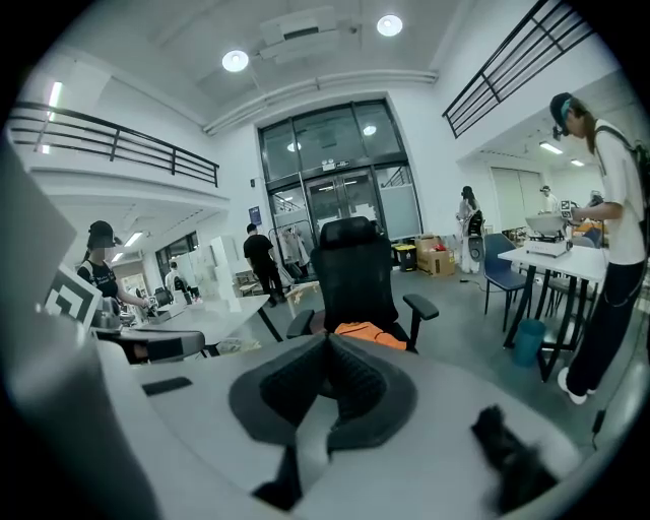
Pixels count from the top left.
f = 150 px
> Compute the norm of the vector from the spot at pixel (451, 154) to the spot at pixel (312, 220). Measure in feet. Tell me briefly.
Approximately 12.1ft.
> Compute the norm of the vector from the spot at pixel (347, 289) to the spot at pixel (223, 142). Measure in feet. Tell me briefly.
Approximately 16.5ft.
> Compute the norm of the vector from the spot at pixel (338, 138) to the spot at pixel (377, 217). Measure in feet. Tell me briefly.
Approximately 7.3ft.
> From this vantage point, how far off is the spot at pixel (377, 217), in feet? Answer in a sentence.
It's about 11.0ft away.
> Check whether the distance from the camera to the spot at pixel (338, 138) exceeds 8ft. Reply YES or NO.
YES.
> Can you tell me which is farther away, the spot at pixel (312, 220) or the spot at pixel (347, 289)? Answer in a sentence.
I'd go with the spot at pixel (312, 220).
